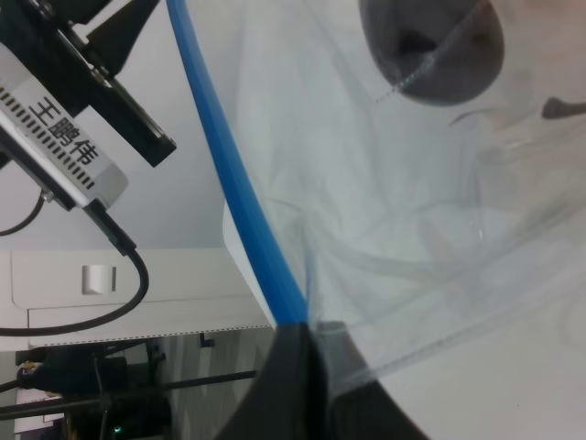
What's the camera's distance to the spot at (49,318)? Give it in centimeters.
146.2cm
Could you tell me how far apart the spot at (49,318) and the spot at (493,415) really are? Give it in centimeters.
139.5cm
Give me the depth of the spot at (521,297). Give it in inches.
11.1in
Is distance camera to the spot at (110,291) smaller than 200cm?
yes
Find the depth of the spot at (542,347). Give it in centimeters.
26.7cm
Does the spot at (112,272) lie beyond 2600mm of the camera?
no
